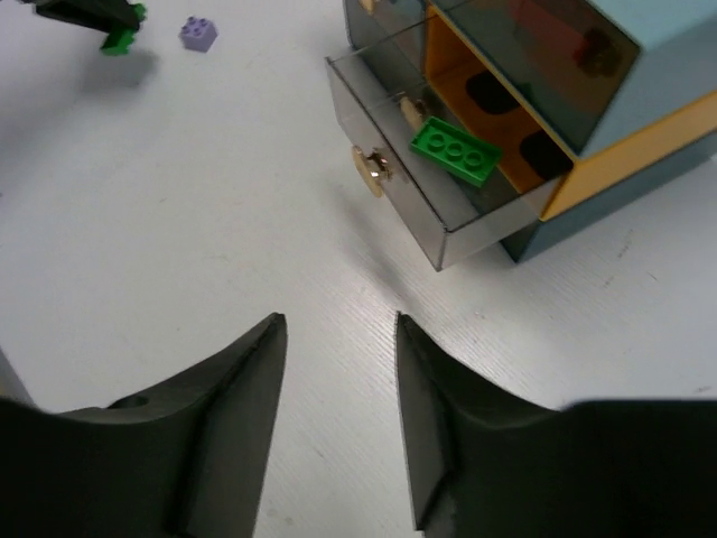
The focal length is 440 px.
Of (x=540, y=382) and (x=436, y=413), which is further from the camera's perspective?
(x=540, y=382)

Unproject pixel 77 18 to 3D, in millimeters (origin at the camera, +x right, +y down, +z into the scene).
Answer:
(-296, -270, 457)

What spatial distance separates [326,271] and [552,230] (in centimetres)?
19.8

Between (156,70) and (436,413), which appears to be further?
(156,70)

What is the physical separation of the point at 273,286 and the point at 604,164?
0.282m

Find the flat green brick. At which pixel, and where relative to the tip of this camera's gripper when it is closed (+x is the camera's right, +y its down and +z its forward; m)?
(455, 150), offset (0.081, -0.113, 0.188)

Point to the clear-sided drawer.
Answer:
(387, 168)

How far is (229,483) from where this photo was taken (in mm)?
88

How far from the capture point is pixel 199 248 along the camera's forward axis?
432 mm

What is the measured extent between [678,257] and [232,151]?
44.6 cm

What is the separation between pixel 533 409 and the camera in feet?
0.248

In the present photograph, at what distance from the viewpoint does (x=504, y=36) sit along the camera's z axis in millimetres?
258

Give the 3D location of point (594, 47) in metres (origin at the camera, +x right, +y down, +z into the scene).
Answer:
(0.110, -0.107, 0.203)

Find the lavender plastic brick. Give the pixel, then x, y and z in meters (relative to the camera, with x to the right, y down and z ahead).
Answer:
(198, 34), at (-0.191, -0.288, 0.518)

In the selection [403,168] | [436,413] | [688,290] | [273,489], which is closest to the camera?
[436,413]

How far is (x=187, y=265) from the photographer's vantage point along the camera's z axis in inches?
16.79

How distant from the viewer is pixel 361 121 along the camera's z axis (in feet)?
0.983

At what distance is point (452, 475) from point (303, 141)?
1.457 feet

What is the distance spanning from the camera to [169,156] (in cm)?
47.8

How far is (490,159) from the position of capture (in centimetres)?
32.8
